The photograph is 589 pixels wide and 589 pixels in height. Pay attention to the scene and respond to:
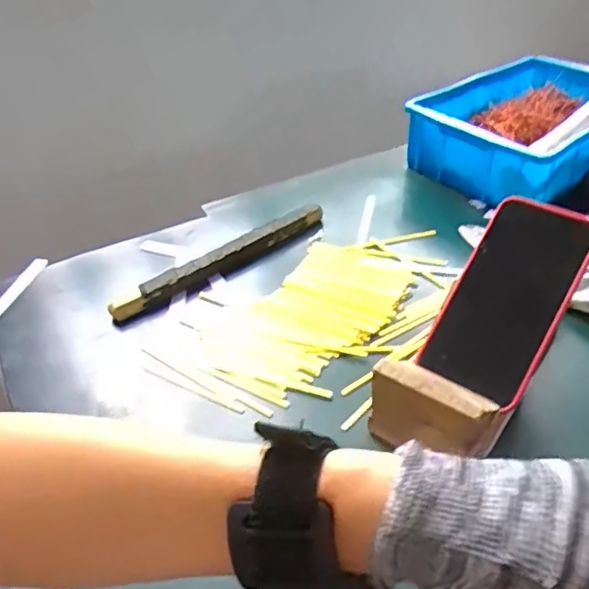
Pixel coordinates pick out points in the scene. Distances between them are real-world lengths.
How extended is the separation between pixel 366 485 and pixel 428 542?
0.079 feet

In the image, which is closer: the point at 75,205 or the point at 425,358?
the point at 425,358

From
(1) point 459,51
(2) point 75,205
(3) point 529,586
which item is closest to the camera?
(3) point 529,586

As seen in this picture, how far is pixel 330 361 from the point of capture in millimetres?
511

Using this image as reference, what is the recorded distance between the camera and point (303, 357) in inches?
20.13

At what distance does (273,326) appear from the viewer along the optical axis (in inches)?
20.91

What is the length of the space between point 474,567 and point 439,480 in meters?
0.03

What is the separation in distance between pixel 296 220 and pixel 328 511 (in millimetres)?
508

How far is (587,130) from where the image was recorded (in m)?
0.68

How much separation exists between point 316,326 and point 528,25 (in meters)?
1.60

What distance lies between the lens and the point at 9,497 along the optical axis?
21.6 centimetres

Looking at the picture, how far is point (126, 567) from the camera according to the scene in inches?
8.77

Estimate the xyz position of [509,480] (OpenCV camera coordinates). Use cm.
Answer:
(6.5, 5.6, 17.7)

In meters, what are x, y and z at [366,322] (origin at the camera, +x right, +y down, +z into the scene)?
(0.066, 0.026, 0.541)

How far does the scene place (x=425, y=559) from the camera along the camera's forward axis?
0.573 feet

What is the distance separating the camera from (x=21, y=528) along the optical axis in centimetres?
21.8

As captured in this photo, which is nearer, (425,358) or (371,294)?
(425,358)

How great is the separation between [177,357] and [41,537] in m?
0.30

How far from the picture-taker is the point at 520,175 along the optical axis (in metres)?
0.66

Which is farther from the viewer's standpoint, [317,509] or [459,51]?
[459,51]

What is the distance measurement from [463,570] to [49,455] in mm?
145

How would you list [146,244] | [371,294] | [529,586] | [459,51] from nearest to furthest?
[529,586] < [371,294] < [146,244] < [459,51]

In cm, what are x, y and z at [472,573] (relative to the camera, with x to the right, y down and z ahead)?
(5.1, 8.0, 16.9)
